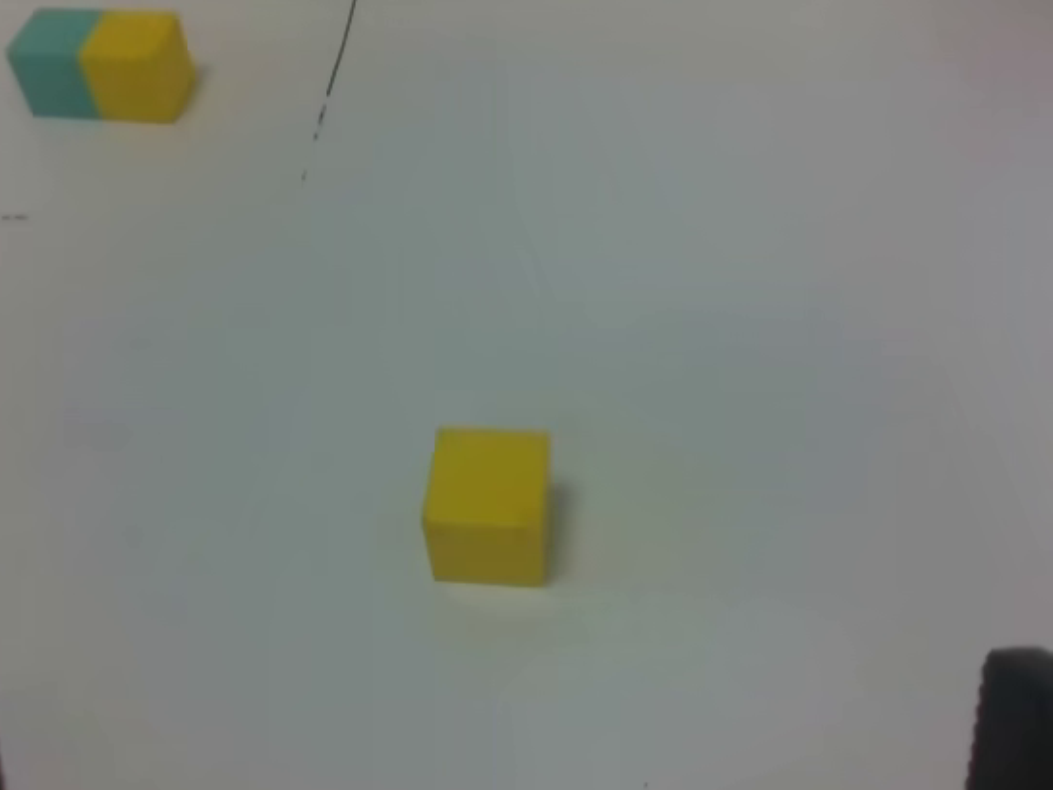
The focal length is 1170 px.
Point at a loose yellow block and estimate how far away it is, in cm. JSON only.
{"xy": [487, 508], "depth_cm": 38.7}
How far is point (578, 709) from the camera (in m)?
0.378
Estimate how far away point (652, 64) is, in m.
0.591
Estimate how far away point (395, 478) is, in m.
0.443
